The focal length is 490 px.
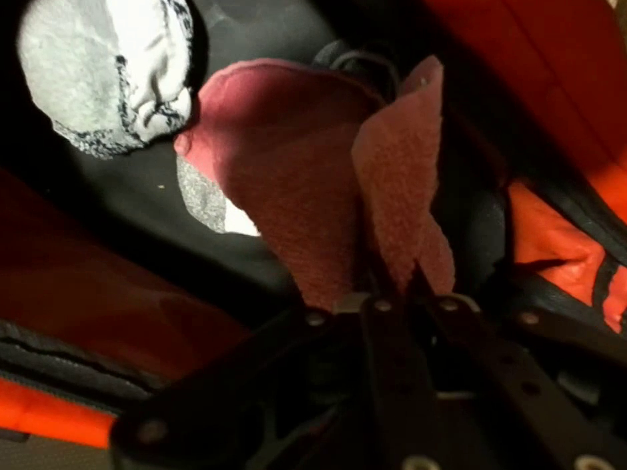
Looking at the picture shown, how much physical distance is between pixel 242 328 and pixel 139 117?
0.499 feet

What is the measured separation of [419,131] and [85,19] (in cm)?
16.6

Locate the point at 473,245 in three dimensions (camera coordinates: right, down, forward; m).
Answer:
(0.114, 0.007, 0.351)

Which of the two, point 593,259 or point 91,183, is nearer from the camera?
point 593,259

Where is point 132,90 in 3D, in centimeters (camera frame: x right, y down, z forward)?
(-8.7, -6.9, 23.2)

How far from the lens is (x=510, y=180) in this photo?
0.311m

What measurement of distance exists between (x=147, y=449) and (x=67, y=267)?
18.4 cm

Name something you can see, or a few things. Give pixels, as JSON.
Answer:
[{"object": "pink towel", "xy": [292, 142]}]

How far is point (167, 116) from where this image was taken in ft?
0.809

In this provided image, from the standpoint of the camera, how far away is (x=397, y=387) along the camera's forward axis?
0.089m

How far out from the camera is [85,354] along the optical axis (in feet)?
0.563

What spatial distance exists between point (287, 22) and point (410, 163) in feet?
0.531

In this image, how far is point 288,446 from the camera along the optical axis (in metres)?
0.114

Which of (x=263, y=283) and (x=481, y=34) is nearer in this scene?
(x=481, y=34)

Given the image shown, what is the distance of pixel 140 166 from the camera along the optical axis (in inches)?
12.12

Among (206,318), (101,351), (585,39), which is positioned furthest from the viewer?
(206,318)

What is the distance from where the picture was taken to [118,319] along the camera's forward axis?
0.211 m

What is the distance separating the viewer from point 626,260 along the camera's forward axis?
28.8cm
